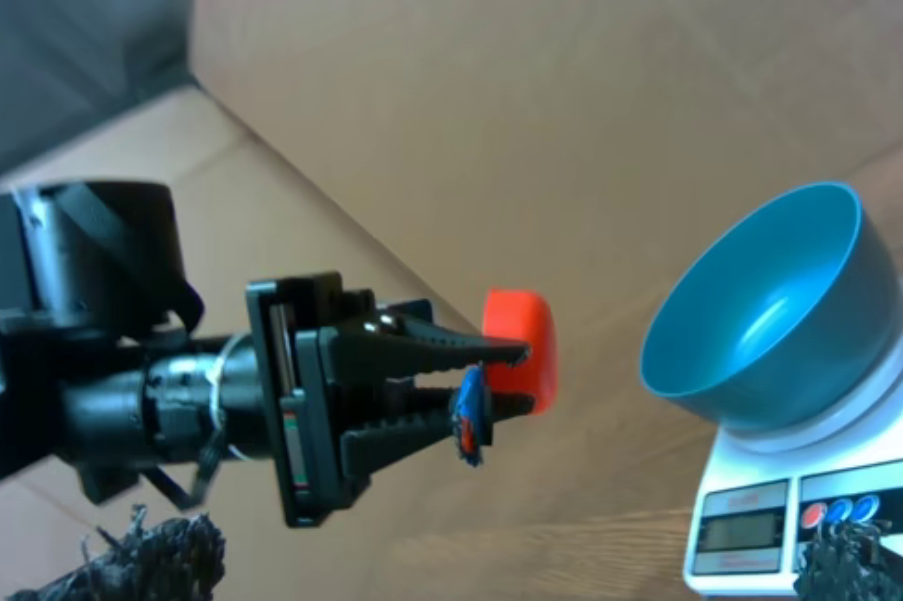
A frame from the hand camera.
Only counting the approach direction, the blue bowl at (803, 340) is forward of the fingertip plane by 20 cm.
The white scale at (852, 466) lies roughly 29 cm from the fingertips.
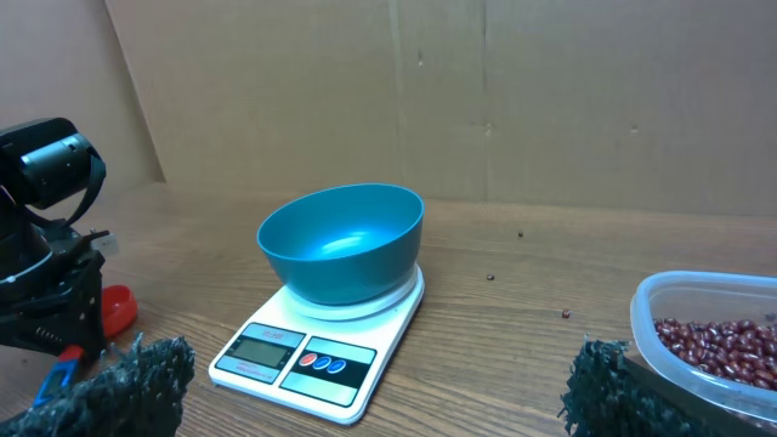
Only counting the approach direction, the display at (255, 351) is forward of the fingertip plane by 20 cm.
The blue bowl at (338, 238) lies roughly 38 cm from the fingertips.
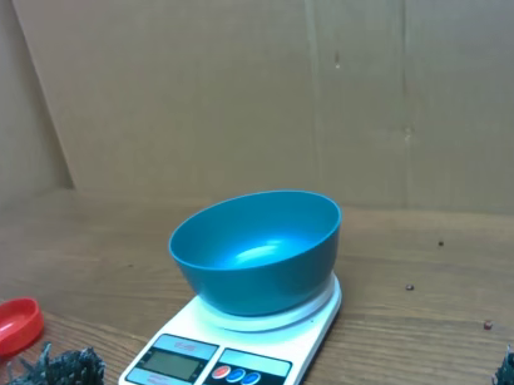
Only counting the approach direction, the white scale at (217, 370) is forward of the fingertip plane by 19 cm.
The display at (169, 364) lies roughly 30 cm from the fingertips.
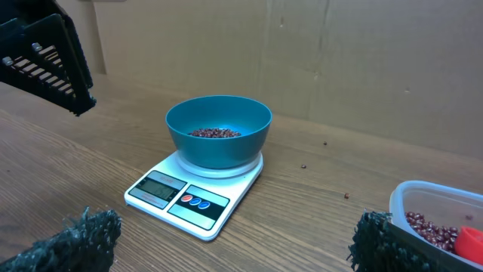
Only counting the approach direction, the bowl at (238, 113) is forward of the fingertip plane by 37 cm.
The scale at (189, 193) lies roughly 27 cm from the fingertips.
